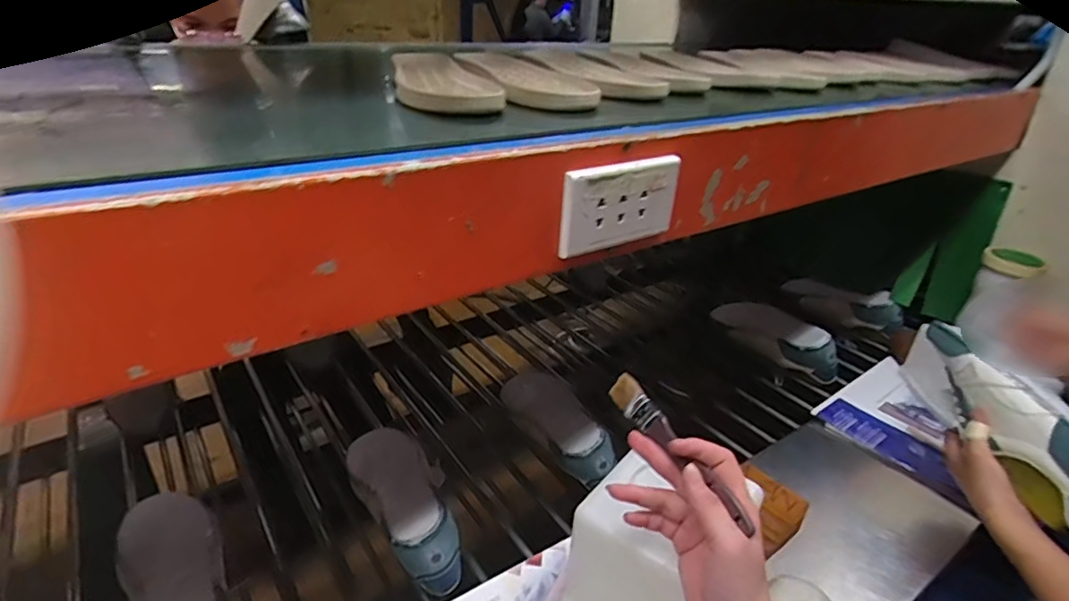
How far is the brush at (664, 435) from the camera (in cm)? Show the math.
Opposite edges: (615, 380), (749, 538)
Physical size across the line of sight: about 17.2 cm
Apparent size = sqrt((749 - 615)^2 + (538 - 380)^2) = 207 px
Focal length: about 570 px
Depth = focal length * physical size / apparent size = 570 * 17.2 / 207 = 47.4 cm
